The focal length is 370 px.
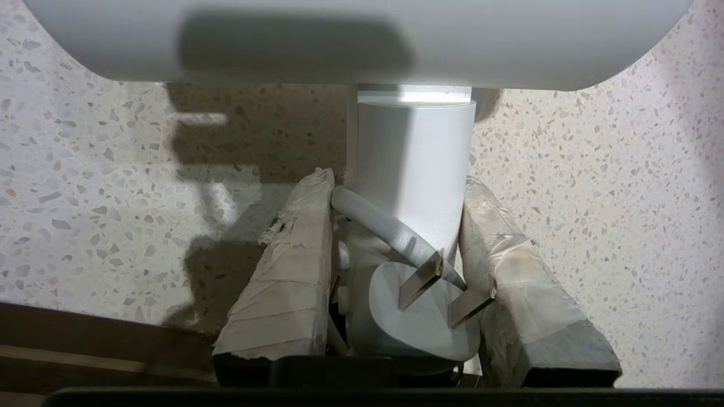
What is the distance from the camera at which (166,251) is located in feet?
0.492

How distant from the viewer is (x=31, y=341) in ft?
0.469

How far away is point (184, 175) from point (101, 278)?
0.170ft

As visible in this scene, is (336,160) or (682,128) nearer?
(336,160)

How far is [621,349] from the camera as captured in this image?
24.8 cm

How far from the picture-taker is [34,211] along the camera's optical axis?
0.444 feet

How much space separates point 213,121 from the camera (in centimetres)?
15.1

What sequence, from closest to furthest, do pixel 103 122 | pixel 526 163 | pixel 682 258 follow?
pixel 103 122, pixel 526 163, pixel 682 258

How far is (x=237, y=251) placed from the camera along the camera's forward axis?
160mm

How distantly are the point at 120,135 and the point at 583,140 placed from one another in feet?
0.785

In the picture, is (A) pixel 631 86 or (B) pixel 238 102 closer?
(B) pixel 238 102

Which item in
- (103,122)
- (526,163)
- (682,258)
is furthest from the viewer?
(682,258)

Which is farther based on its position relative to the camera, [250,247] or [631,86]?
[631,86]

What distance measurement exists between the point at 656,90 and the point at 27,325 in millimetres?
350

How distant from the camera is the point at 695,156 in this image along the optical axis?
24.4 cm

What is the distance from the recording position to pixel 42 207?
0.446ft

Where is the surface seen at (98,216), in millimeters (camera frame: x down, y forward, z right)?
(5, 141, -104)

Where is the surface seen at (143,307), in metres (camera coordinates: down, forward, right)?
(0.043, 0.150, -0.091)

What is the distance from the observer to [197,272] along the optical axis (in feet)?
0.509

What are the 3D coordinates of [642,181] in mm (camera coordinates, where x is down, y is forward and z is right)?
(-15, 234, 182)

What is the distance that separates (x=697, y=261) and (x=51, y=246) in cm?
37.9

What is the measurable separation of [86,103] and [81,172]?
0.026 m

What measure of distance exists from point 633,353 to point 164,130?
318mm
